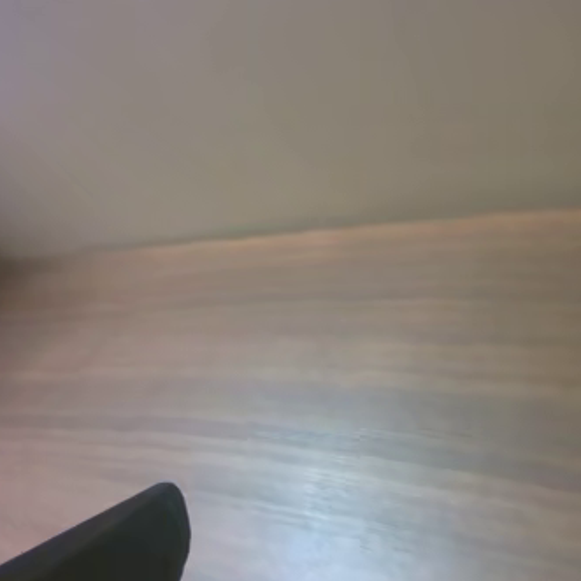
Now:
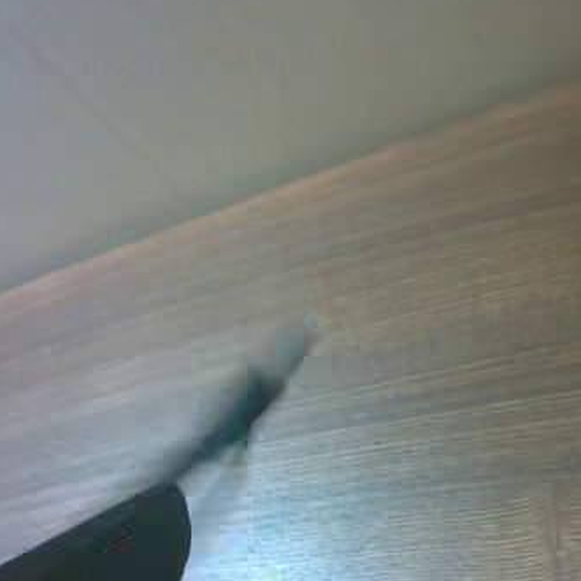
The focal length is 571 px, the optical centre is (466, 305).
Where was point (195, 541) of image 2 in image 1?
[458, 568]
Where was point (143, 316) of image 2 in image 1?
[414, 302]
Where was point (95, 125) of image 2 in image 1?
[428, 107]
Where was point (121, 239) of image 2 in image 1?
[397, 216]
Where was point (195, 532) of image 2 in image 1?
[459, 558]
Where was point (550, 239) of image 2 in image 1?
out of view
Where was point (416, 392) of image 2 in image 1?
out of view
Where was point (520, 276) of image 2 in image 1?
out of view
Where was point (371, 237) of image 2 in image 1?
out of view
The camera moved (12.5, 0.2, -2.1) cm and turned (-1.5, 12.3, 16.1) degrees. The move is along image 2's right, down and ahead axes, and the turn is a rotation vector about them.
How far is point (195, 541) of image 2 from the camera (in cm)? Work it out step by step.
Same point in image 1: (458, 568)
Lens distortion: small
Corrected for the turn = (458, 568) rotated by (1.5, -12.3, -16.1) degrees = (408, 562)
Parallax in x = 408 − 195 = 213 px
Pixels from centre = 408 − 466 = -58 px
Depth = (focal length × move right − pixels from centre × move ahead) ÷ parallax = (571 × 12.5 − (-58) × (-2.1)) ÷ 213 = (7137.5 − 121.8) ÷ 213 = 7015.7 ÷ 213 = 32.9 cm
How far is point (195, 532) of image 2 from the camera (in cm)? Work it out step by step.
Same point in image 1: (459, 558)
Lens distortion: small
Corrected for the turn = (459, 558) rotated by (1.5, -12.3, -16.1) degrees = (406, 553)
Parallax in x = 406 − 195 = 211 px
Pixels from centre = 406 − 466 = -60 px
Depth = (focal length × move right − pixels from centre × move ahead) ÷ parallax = (571 × 12.5 − (-60) × (-2.1)) ÷ 211 = (7137.5 − 126) ÷ 211 = 7011.5 ÷ 211 = 33.2 cm
